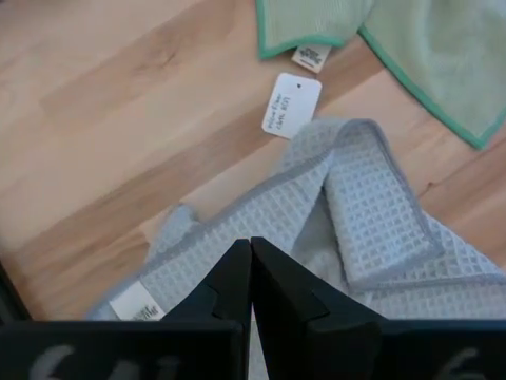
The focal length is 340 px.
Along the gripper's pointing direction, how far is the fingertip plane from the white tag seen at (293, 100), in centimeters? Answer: 18.3 cm
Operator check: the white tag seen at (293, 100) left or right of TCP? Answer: right
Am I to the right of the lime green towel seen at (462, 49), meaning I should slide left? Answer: no
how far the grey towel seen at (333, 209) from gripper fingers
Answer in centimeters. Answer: 14.8 cm
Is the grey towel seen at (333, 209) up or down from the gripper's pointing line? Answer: down
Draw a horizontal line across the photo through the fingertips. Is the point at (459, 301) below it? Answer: yes
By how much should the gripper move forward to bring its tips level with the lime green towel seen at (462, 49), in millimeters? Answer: 197 mm
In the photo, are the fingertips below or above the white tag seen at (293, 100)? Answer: below
